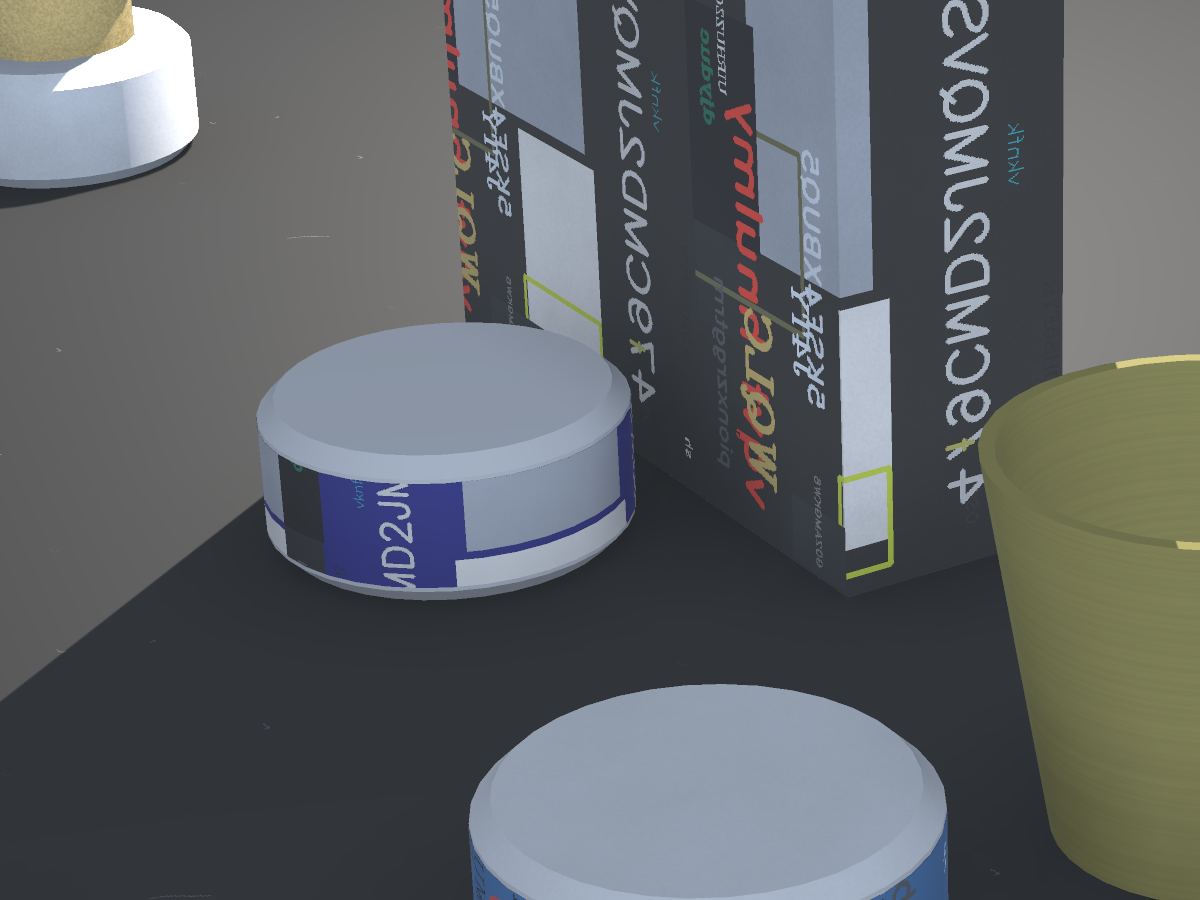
Could you check if the point at (895, 259) is closer to the camera than 1.3 metres?
1. Yes 2. No
1.
What is the depth value of the point at (1019, 276)?
1. 0.767 metres 2. 1.474 metres 3. 0.399 metres
1.
Camera distance of the can @ (447, 460)?
1. 0.769 metres 2. 1.451 metres 3. 5.161 metres 4. 2.736 metres
1.
what depth is the point at (1041, 224) at
1. 1.371 metres 2. 0.765 metres 3. 4.400 metres 4. 2.456 metres
2.
closer to camera: the point at (282, 164) or the point at (500, 175)?
1. the point at (500, 175) 2. the point at (282, 164)
1.
The point at (500, 175) to the can @ (447, 460), how far?
1. 0.246 metres 2. 0.072 metres 3. 0.133 metres 4. 0.453 metres
3.
